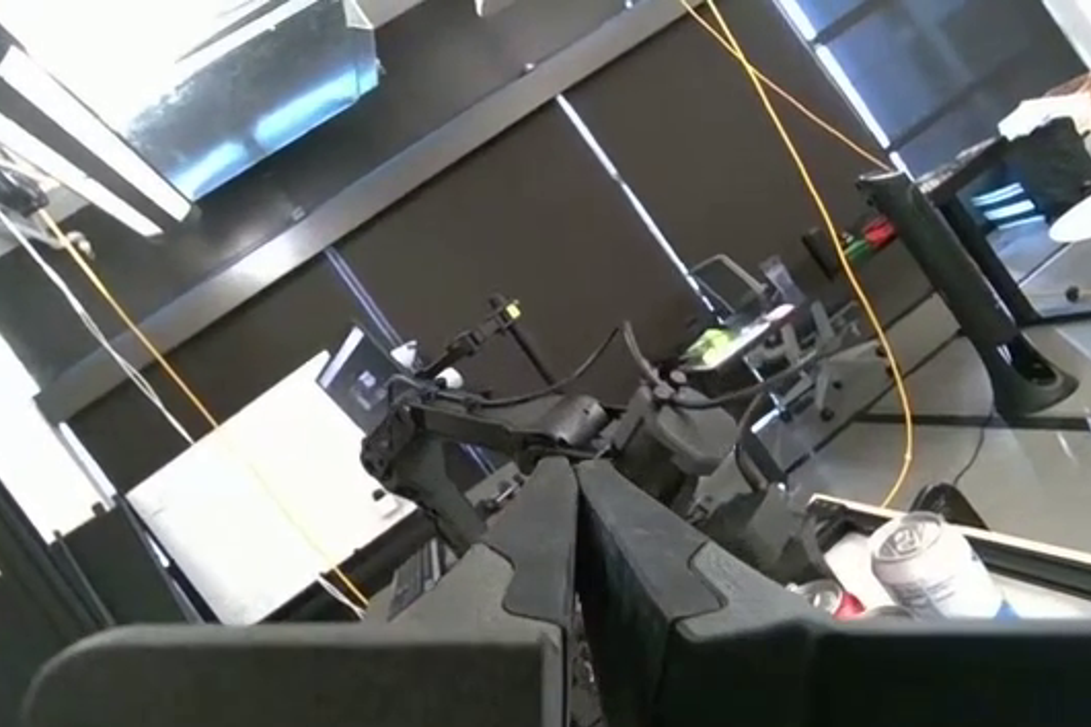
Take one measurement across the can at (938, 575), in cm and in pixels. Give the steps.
Actual span ~ 6.6 cm
Edge pixels: (899, 603), (974, 552)
Apparent span = sqrt((974 - 899)**2 + (603 - 552)**2) = 91 px
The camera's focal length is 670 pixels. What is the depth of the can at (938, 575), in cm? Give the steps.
Depth = focal length * actual span / apparent span = 670 * 6.6 / 91 = 48.6 cm
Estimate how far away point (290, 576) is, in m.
3.187
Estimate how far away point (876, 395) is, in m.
3.396
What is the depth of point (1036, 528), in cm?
191.1
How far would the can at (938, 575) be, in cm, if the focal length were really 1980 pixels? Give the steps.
Depth = focal length * actual span / apparent span = 1980 * 6.6 / 91 = 143.6 cm
